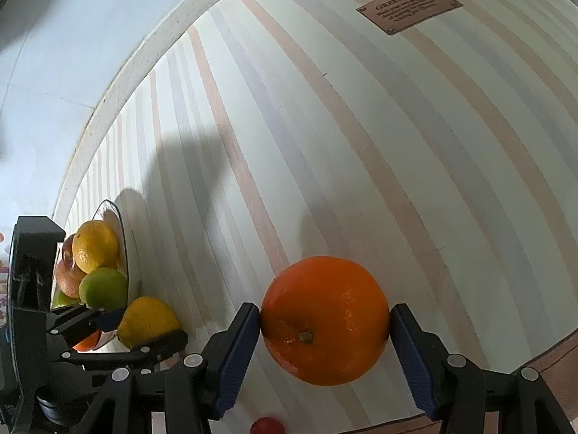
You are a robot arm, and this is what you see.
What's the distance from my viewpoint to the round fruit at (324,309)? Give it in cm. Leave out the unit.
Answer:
9.9
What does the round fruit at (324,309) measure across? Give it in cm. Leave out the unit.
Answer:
5.5
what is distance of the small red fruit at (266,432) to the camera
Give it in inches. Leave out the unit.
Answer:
5.9
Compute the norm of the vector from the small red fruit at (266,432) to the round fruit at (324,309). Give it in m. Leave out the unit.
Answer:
0.129
